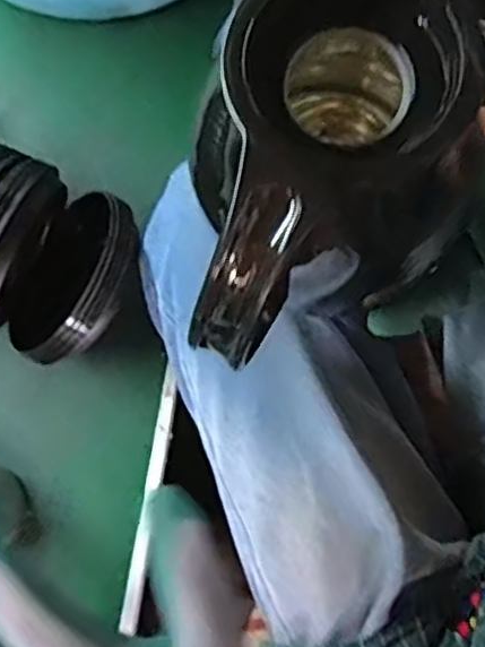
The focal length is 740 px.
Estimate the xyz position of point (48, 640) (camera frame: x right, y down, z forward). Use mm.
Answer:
(-73, 114, 294)

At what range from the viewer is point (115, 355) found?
571 millimetres

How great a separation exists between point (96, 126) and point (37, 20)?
0.10 m

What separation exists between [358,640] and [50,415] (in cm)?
25.7

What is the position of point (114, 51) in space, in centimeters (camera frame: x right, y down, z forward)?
(-11.2, -23.8, 61.3)

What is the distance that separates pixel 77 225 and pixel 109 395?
0.428 ft

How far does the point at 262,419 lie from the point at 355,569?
98mm

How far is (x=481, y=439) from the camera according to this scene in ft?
1.81

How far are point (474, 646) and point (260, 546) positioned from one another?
0.412ft

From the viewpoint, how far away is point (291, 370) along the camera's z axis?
0.43 meters

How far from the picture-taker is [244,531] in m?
0.48

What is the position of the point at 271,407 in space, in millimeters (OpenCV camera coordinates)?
(16, 46, 444)

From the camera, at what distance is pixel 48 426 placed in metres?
0.56

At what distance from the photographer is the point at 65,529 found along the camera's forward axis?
540 millimetres

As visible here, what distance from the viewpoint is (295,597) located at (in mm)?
468

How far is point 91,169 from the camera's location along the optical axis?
600mm

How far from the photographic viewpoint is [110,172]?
60.7cm
